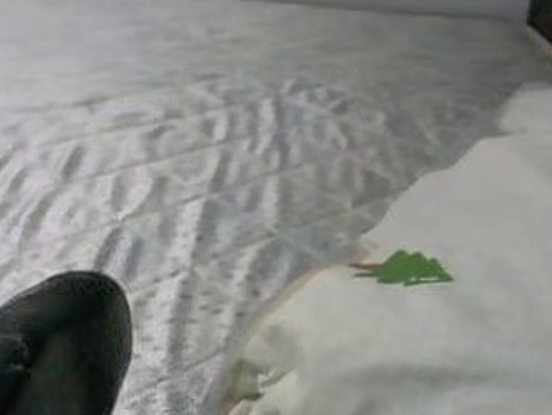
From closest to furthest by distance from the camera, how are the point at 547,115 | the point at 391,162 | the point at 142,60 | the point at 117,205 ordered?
the point at 547,115, the point at 117,205, the point at 391,162, the point at 142,60

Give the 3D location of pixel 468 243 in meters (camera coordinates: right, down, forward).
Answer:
(0.100, 0.019, 0.375)

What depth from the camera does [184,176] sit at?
72.8cm

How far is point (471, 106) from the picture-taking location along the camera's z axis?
972mm

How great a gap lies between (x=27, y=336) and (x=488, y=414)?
255 mm

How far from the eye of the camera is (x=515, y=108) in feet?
2.052

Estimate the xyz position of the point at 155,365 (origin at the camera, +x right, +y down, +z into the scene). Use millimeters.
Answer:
(-79, 104, 474)

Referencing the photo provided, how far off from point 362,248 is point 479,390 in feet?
0.445

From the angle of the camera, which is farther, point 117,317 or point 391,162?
point 391,162

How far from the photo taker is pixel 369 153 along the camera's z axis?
0.813 meters

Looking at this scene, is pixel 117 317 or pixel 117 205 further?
pixel 117 205

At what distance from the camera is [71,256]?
58.5 cm

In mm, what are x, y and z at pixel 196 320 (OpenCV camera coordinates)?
(-57, 82, 522)

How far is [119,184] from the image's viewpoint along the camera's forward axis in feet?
2.301

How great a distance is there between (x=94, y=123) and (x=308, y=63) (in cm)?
37.1

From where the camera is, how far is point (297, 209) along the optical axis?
68.6 centimetres

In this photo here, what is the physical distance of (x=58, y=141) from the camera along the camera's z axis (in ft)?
2.557

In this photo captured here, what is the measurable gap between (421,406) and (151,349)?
0.776 feet

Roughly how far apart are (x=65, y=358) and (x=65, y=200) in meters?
0.613

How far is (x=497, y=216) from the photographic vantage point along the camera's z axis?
1.293 ft

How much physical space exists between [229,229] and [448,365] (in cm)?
35.9

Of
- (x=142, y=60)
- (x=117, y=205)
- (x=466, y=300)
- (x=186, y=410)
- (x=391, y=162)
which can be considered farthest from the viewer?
(x=142, y=60)

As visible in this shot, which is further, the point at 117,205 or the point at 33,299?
the point at 117,205
